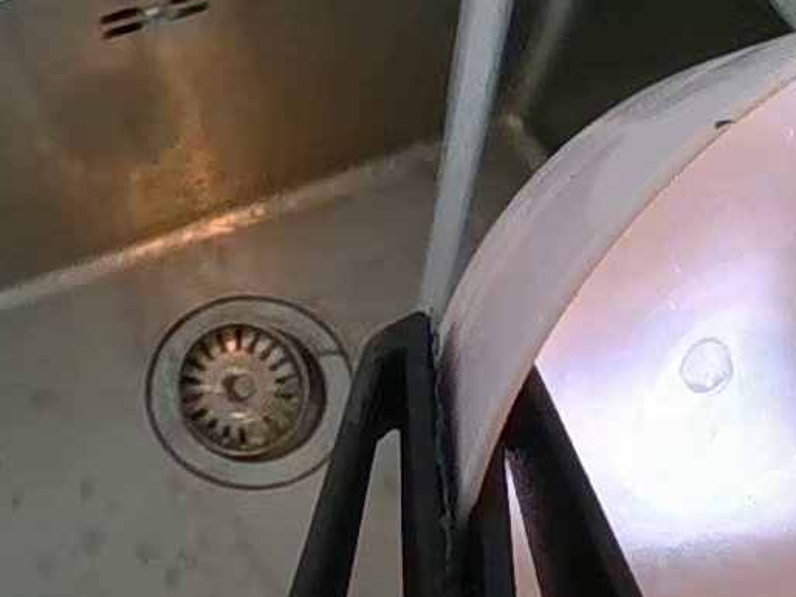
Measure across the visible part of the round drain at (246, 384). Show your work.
True span ≈ 11.3 cm
Opposite edges: (222, 483), (268, 299)
Span in the image = √((268 - 222)² + (483 - 299)²) = 190 px
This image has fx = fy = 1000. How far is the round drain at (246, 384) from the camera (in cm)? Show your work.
Distance from the camera = focal length · true span / span in the image = 1000 · 11.3 / 190 = 59.5 cm
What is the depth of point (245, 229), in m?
0.599
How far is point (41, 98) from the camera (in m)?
0.451
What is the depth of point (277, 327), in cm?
57.9
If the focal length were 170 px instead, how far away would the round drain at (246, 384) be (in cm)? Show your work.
Distance from the camera = focal length · true span / span in the image = 170 · 11.3 / 190 = 10.1 cm
